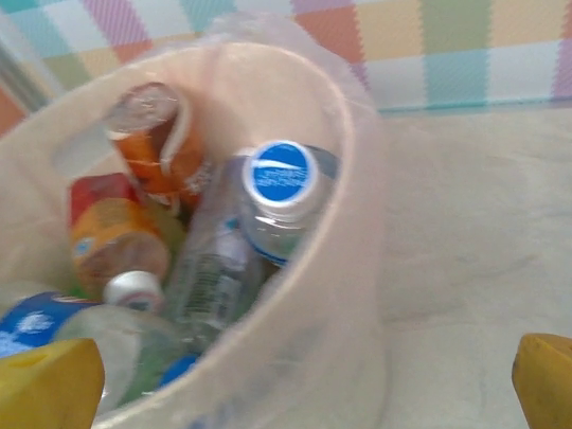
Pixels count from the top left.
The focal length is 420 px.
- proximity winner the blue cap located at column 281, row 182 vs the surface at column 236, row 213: blue cap located at column 281, row 182
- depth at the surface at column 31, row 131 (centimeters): 30.0
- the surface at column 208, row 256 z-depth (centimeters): 25.6
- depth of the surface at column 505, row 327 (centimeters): 39.7
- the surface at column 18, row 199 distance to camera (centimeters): 29.8
